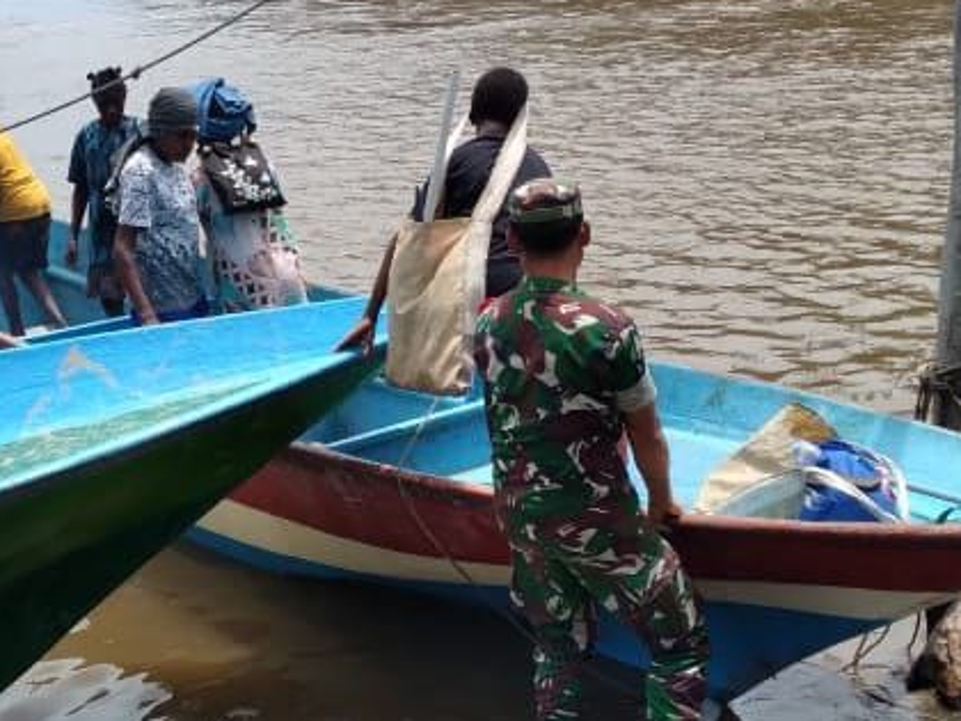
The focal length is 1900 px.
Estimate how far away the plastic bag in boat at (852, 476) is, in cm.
558.2
